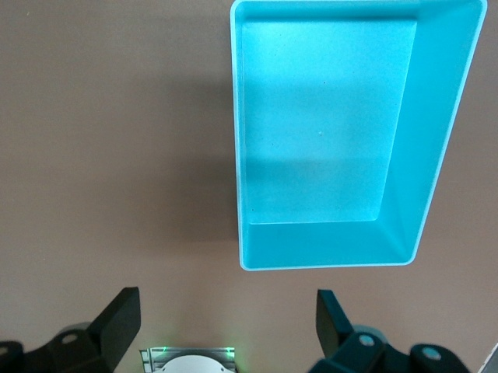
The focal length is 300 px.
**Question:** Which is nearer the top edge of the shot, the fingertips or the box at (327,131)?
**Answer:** the box at (327,131)

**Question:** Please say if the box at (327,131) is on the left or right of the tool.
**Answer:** right

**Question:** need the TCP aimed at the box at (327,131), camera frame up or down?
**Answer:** up

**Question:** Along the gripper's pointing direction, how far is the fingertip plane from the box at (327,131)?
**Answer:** 281mm

